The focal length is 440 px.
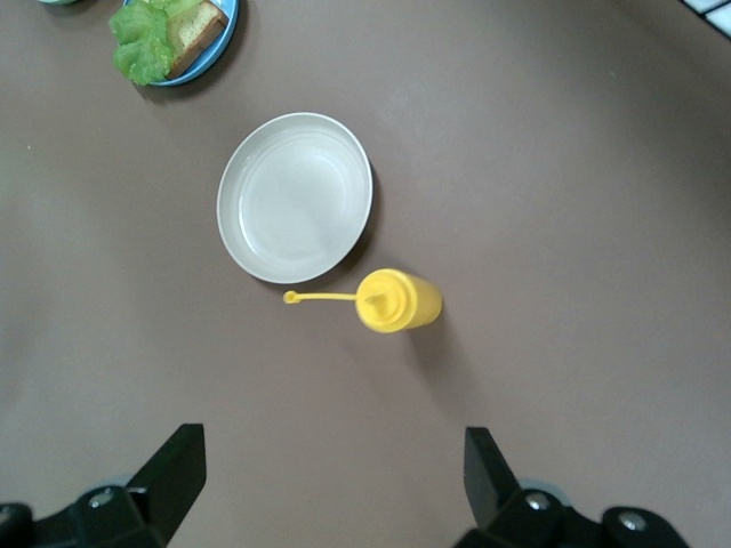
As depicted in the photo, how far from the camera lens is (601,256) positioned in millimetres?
414

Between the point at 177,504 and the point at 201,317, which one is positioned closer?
the point at 177,504

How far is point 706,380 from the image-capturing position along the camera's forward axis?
377 millimetres

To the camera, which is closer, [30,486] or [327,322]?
[327,322]

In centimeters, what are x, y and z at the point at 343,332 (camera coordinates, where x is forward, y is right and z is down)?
(49.2, -2.8, 6.3)

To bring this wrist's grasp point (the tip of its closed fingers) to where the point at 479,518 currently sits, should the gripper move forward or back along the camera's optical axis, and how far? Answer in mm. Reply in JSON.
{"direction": "back", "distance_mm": 35}

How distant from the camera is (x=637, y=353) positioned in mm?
396

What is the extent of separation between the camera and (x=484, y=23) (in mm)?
476

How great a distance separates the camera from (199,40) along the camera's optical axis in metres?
0.579

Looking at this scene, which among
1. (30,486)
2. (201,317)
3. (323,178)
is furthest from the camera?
(30,486)

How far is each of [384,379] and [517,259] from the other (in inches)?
7.30

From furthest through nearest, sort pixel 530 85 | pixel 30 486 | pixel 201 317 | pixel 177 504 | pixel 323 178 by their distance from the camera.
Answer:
pixel 30 486
pixel 201 317
pixel 323 178
pixel 530 85
pixel 177 504

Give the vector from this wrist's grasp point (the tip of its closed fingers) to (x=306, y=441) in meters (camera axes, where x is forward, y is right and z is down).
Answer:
(0.328, -0.058, 0.125)

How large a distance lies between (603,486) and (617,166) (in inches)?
11.67

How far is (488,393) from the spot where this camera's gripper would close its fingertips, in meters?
0.304

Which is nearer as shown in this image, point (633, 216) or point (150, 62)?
point (633, 216)

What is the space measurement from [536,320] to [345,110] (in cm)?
31.9

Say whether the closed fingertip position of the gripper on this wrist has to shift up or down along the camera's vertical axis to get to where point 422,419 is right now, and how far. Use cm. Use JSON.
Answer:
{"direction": "down", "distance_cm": 8.8}

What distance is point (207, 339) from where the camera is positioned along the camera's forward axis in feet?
1.807

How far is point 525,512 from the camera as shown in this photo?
100mm

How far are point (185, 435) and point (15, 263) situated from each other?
29.04 inches

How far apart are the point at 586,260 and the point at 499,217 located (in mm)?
92

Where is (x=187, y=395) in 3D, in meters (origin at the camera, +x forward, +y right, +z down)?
(0.551, -0.226, 0.150)

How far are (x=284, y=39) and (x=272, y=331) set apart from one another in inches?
14.57

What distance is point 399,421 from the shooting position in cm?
46.0

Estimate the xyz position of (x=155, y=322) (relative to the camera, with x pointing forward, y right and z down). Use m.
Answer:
(0.580, -0.280, 0.062)

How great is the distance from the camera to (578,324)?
0.414m
